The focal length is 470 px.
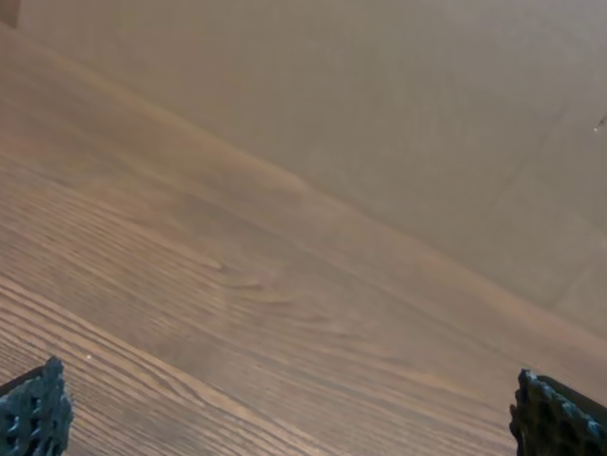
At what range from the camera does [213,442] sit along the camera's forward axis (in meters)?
0.271

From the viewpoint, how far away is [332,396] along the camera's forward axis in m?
0.339

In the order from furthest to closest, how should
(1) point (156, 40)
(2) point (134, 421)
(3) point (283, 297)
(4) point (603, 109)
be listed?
(1) point (156, 40) > (4) point (603, 109) > (3) point (283, 297) > (2) point (134, 421)

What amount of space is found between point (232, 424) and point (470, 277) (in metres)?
0.413

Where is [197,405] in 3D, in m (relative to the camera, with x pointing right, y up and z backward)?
(-0.064, -0.107, -0.284)

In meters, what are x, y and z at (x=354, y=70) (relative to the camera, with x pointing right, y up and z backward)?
(0.061, 0.189, -0.569)

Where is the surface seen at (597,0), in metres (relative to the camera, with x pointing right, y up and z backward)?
(0.310, 0.240, -0.498)

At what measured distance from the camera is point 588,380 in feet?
1.695

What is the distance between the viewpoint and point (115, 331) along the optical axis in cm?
30.3

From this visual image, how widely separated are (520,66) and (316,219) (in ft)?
0.945

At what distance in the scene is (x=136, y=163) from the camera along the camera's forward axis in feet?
1.575

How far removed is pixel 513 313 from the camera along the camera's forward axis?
0.573 meters

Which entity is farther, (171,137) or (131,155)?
(171,137)

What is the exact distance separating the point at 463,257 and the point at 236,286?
361mm

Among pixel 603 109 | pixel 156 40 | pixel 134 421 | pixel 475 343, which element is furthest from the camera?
pixel 156 40

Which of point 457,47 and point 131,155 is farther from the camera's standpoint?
point 457,47

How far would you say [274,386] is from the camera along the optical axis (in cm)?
32.3

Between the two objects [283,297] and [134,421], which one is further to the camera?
[283,297]

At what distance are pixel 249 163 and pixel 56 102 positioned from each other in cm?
22.7

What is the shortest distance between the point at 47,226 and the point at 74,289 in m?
0.069

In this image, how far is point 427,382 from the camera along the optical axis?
0.397 m

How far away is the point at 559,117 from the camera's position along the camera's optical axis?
54.7 cm

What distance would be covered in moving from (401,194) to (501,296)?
18.0 cm
